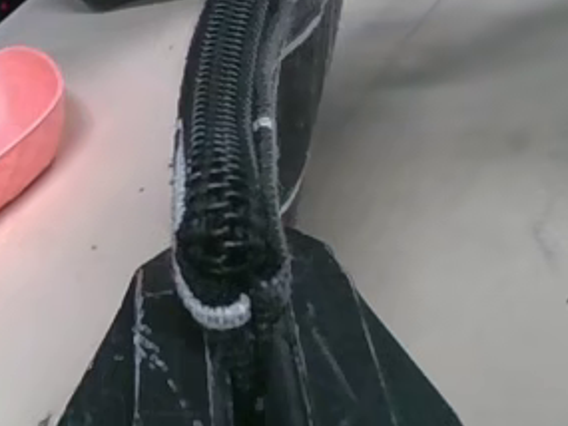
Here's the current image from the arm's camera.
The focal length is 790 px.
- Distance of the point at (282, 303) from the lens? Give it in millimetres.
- 73 mm.
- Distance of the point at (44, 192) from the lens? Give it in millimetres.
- 346 mm.
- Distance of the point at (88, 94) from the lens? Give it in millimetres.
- 402 mm.
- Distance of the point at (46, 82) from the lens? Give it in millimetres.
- 389 mm.
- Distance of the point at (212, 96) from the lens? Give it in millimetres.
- 84 mm.
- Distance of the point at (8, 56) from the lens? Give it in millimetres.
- 412 mm.
